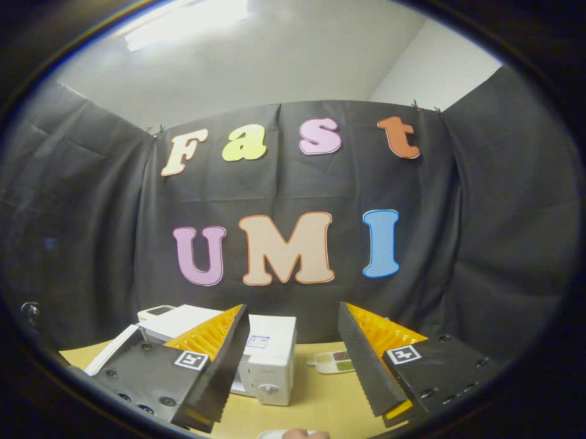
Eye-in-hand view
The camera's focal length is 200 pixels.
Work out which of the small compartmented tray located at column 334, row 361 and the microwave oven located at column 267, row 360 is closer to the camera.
the microwave oven
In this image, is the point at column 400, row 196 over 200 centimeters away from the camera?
no
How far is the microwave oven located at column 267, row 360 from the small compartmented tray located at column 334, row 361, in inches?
16.3 inches
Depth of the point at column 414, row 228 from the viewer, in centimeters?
73.4 centimeters
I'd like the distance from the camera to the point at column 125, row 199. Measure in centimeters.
77.4 centimeters
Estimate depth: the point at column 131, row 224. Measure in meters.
0.774 meters
